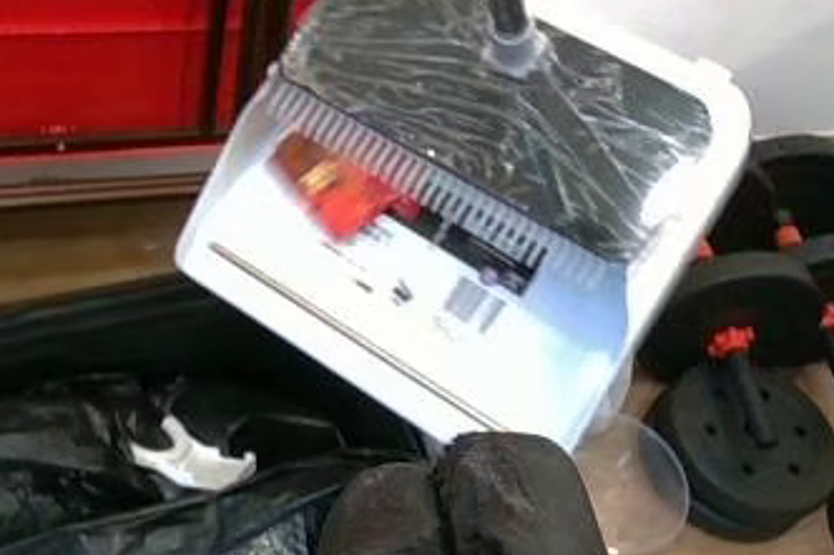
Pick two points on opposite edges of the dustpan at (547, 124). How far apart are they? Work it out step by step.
Actual size ≈ 25.0 cm
Edges: (314, 2), (714, 212)
Size in pixels = √((714 - 314)² + (212 - 2)²) = 452 px
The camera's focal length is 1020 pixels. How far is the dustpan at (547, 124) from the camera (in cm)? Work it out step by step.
Depth = focal length × actual size / size in pixels = 1020 × 25.0 / 452 = 56.4 cm
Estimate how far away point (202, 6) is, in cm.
84.1
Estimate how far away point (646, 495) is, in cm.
104.0
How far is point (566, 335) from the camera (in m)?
0.609
